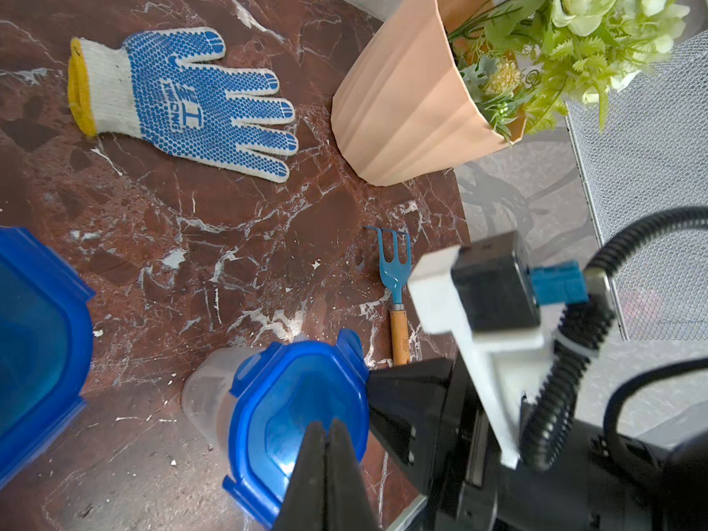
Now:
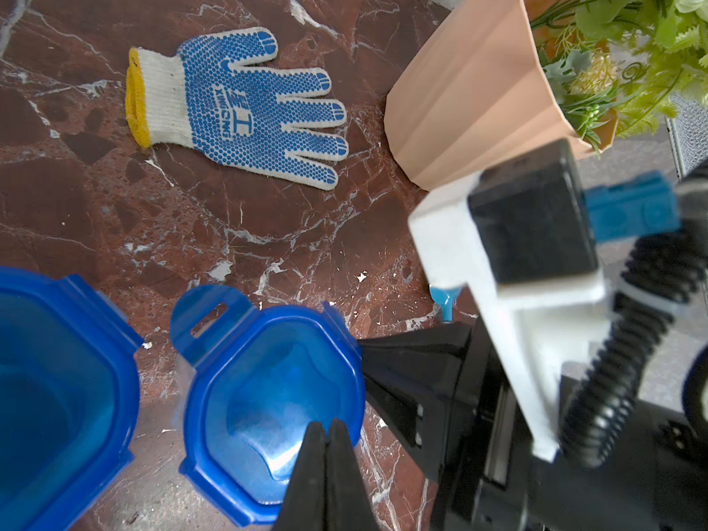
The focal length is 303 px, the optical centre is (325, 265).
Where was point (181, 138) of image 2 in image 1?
[128, 128]
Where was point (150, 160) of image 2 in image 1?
[96, 149]
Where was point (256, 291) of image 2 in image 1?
[212, 278]
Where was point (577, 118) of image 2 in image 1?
[490, 113]
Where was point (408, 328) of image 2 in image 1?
[362, 311]
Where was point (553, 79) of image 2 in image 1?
[470, 81]
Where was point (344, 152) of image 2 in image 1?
[294, 147]
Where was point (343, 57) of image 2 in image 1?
[290, 61]
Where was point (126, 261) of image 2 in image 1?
[72, 249]
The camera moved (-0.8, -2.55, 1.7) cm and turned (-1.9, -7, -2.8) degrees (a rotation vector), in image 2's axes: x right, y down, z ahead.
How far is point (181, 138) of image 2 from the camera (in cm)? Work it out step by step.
Match in image 1: (128, 128)
Lens distortion: small, but non-square pixels can throw off triangulation
Estimated depth: about 26.0 cm
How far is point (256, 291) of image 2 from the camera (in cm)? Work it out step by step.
Match in image 1: (212, 278)
Lens distortion: small
With the camera's turn undone = (212, 278) rotated by (1.9, 7, 2.8) degrees = (252, 263)
Disparity in y = 263 - 291 = -28 px
Pixels from centre = 263 - 265 = -2 px
Depth = (focal length * move down - pixels from centre * move ahead) / disparity = (303 * (-2.55) - (-2) * 1.7) / (-28) = (-772.65 - (-3.4)) / (-28) = -769.25 / (-28) = 27.5 cm
